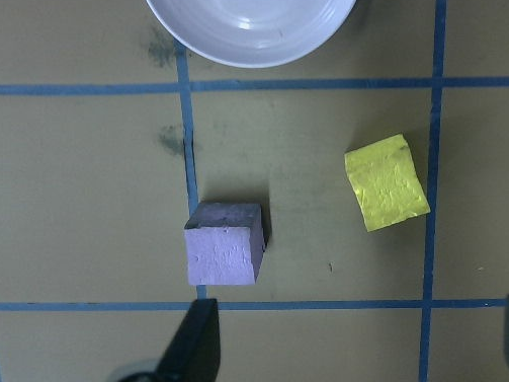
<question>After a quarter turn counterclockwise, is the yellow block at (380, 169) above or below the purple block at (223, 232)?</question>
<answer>above</answer>
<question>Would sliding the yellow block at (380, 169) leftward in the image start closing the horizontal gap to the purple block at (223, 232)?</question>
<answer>yes</answer>
